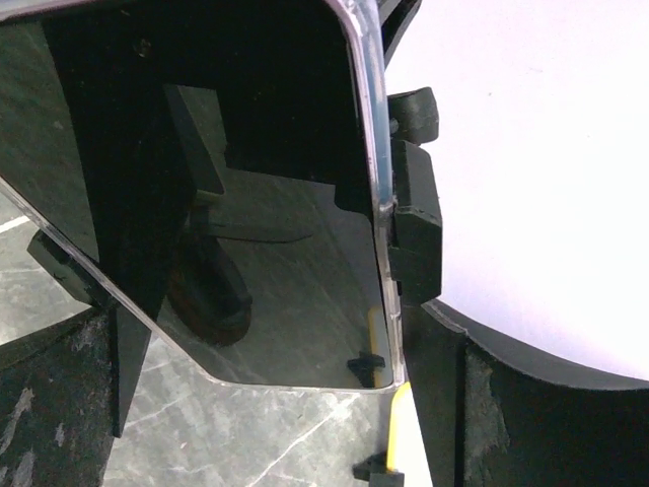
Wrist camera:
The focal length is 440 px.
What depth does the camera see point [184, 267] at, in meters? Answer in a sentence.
Relative to the camera, point [184, 267] sits at a depth of 0.107 meters.
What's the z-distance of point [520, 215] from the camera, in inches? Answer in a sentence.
Point [520, 215] lies at roughly 15.3 inches from the camera.
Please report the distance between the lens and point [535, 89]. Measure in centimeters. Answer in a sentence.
Measured from the camera, point [535, 89] is 33.9 centimeters away.
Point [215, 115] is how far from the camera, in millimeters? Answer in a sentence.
In this image, the depth of point [215, 115] is roughly 76 millimeters.
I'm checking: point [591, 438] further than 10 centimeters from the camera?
no
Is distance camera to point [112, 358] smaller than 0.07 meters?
no
